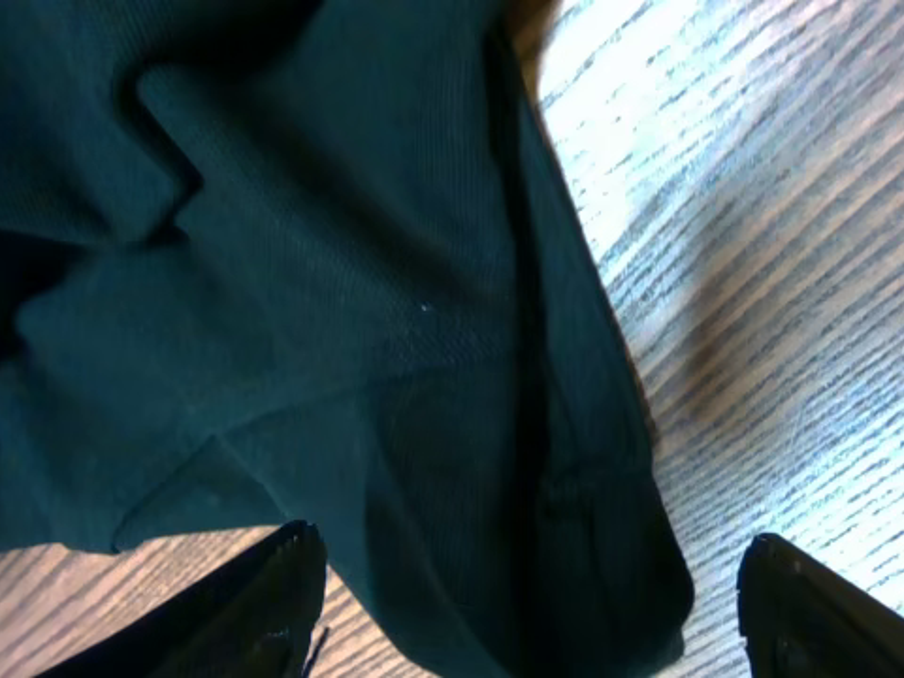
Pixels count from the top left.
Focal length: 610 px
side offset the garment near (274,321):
left 0.050 meters
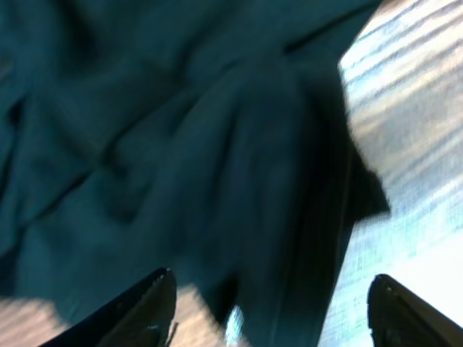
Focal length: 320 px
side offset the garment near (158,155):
left 0.051 meters
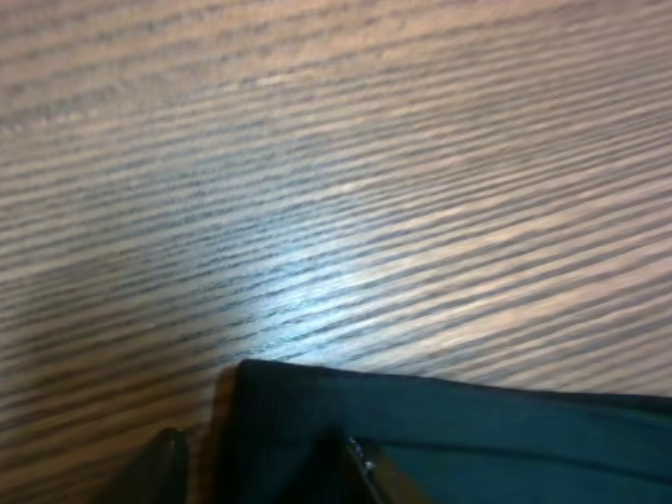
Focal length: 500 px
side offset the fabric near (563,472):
right 0.072 meters
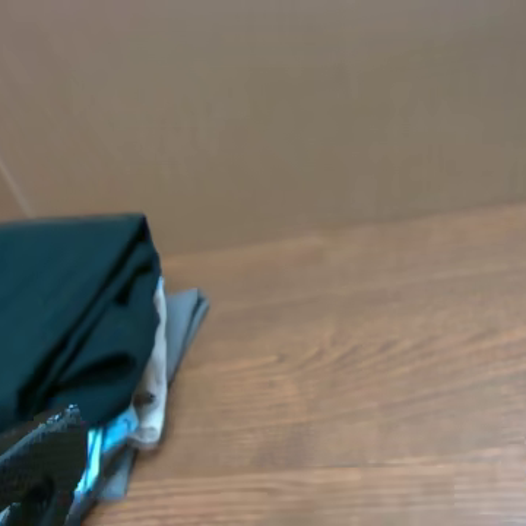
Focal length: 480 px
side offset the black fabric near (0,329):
left 0.210 meters
